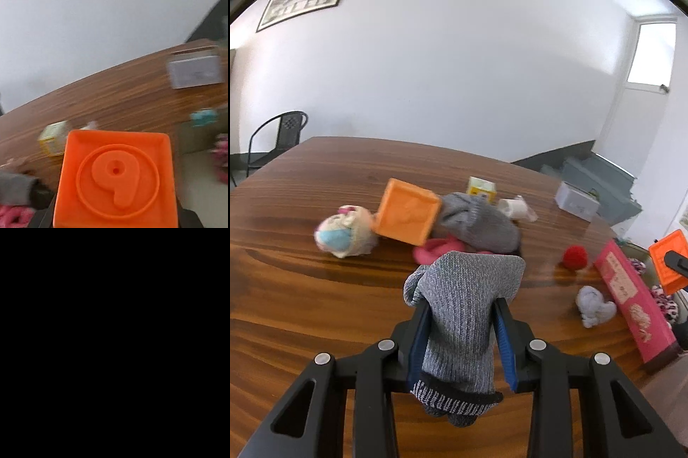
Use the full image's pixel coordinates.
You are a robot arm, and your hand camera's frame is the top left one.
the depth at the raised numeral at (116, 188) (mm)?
About 85 millimetres.
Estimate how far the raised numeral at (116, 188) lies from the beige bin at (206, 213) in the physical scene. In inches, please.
About 6.3 inches.
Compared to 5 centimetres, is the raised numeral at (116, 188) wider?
No.
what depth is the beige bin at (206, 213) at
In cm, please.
About 20.1 centimetres.
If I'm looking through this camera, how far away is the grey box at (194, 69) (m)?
About 0.397 metres.
